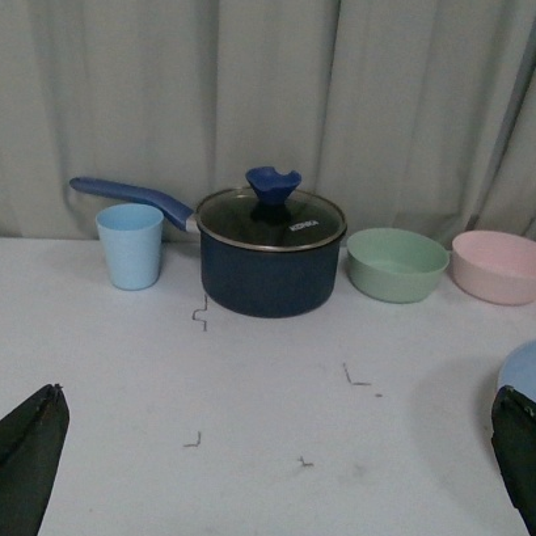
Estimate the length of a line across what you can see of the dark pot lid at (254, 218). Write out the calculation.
Real size ≈ 16.2 cm
Opposite edges: (198, 216), (344, 223)
Size in pixels = √((344 - 198)² + (223 - 216)²) = 146 px
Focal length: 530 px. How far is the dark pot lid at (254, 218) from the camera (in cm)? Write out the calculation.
Distance = focal length · real size / size in pixels = 530 · 16.2 / 146 = 58.8 cm
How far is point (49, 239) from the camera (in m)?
0.736
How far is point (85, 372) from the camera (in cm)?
50.4
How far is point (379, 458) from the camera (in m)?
0.419
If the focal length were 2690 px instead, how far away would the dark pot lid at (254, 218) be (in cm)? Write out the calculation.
Distance = focal length · real size / size in pixels = 2690 · 16.2 / 146 = 298.5 cm
